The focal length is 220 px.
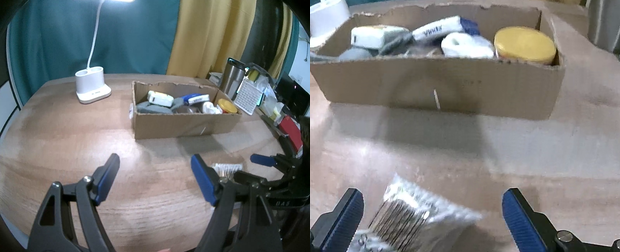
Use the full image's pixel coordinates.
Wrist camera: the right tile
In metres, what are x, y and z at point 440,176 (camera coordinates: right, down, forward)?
(-0.019, 0.041, 0.177)

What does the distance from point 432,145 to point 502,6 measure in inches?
7.12

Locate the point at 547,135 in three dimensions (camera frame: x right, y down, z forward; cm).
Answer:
(7.9, 0.8, 20.0)

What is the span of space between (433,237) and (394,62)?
138mm

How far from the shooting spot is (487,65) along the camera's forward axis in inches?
6.53

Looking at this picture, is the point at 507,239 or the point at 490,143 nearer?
the point at 507,239

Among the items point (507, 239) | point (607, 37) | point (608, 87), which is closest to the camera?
point (507, 239)

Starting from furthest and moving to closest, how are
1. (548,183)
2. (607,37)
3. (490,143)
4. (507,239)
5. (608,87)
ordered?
(607,37), (608,87), (490,143), (548,183), (507,239)

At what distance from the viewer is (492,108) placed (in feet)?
0.679

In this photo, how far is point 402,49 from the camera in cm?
21.6

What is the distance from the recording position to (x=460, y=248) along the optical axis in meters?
0.139

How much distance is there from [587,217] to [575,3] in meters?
0.505

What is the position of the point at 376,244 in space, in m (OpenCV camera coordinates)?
(-0.051, 0.070, 0.110)

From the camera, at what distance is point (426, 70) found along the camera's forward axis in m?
0.178

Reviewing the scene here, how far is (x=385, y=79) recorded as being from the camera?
19.3 cm

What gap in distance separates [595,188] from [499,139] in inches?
3.93

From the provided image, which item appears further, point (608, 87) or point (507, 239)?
point (608, 87)

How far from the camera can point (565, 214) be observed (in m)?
0.151

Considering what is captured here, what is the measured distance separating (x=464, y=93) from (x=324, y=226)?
6.10 inches

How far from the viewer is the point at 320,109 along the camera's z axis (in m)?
0.235

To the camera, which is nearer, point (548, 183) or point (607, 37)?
point (548, 183)

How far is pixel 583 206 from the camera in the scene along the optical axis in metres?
0.153

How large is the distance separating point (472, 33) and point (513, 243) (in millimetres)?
197
